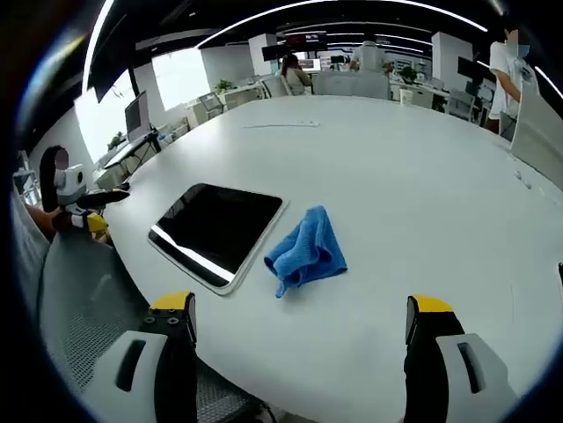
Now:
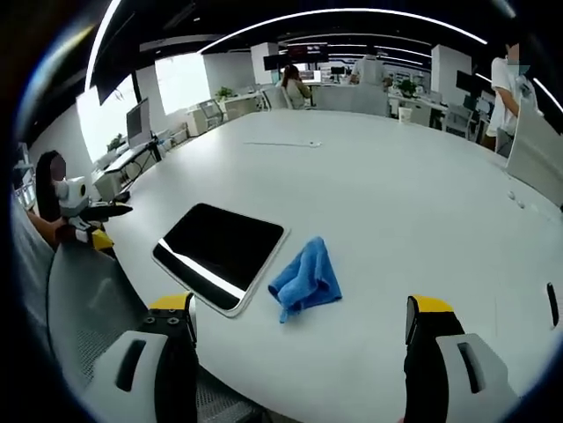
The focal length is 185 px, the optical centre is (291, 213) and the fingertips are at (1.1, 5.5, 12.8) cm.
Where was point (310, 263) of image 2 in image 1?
[310, 231]
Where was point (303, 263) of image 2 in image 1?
[302, 231]
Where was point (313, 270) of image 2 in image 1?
[314, 237]
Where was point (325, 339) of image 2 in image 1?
[328, 318]
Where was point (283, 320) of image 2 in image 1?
[280, 294]
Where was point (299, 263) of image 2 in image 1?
[298, 232]
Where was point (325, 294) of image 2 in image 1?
[327, 265]
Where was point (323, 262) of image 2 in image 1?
[325, 229]
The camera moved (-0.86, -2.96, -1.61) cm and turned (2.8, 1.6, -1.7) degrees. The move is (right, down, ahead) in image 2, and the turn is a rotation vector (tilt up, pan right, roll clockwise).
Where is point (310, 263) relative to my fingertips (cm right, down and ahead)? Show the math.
In image 1: (310, 231)
Lens distortion: too large to triangulate
Estimated depth ~ 21.5 cm
Right of the camera ~ 2.3 cm
Down from the camera ~ 6.0 cm
Offset = (right, down, depth) - fingertips = (2.3, 6.0, 21.5) - (1.1, 5.5, 12.8) = (1.2, 0.5, 8.7) cm
Is that point where the fingertips would close? no
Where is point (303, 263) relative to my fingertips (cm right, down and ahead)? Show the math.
In image 1: (302, 231)
Lens distortion: small
With the camera's turn undone = (302, 231) rotated by (-2.8, -1.6, 1.7) degrees = (296, 240)
Parallax in y = 240 - 263 = -23 px
Pixels from centre = 240 - 213 = 27 px
Depth = (focal length * move down - pixels from centre * move ahead) / parallax = (185 * (-2.96) - 27 * (-1.61)) / (-23) = (-547.6 - (-43.47)) / (-23) = -504.13 / (-23) = 21.9 cm
Right of the camera ~ 1.4 cm
Down from the camera ~ 6.1 cm
Offset = (right, down, depth) - fingertips = (1.4, 6.1, 21.9) - (1.1, 5.5, 12.8) = (0.3, 0.6, 9.1) cm
Is that point where the fingertips would close? no
